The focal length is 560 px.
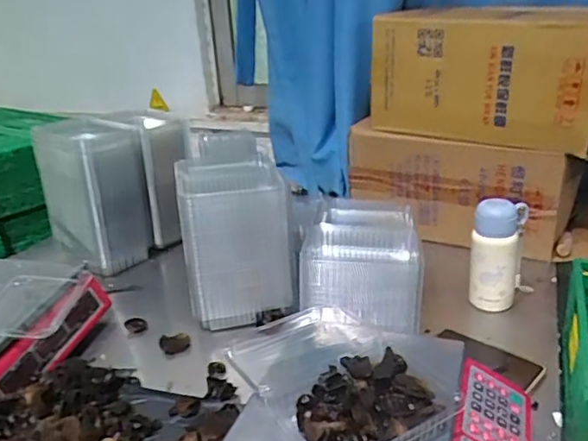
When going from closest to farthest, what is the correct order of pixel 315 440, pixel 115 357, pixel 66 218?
pixel 315 440 < pixel 115 357 < pixel 66 218

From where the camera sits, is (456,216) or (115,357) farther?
(456,216)

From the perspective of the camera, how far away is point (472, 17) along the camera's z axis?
105.7 centimetres

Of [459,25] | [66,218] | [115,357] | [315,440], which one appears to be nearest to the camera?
[315,440]

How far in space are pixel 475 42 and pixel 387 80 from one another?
0.585 feet

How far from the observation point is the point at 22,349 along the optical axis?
0.82 meters

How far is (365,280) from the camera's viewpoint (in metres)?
0.78

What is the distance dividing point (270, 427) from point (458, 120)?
735mm

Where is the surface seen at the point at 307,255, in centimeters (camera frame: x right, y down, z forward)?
(2.0, 5.1, 79.7)

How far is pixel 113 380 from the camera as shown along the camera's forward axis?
0.82m

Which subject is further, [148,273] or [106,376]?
[148,273]

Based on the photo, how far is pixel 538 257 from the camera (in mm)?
1055

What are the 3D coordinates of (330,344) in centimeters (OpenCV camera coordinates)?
(4.8, 16.6, 73.5)

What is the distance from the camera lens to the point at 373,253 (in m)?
0.86

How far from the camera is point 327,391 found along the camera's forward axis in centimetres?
55.1

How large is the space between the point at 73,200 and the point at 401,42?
0.80 metres

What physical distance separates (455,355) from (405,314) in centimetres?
12.6

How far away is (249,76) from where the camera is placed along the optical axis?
1.44 meters

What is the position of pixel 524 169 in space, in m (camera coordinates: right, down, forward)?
(0.430, -0.095, 1.021)

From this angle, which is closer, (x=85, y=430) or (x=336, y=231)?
(x=85, y=430)

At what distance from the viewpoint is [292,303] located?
94.2 cm

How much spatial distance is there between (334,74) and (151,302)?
57.5 centimetres

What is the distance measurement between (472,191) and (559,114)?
216 millimetres
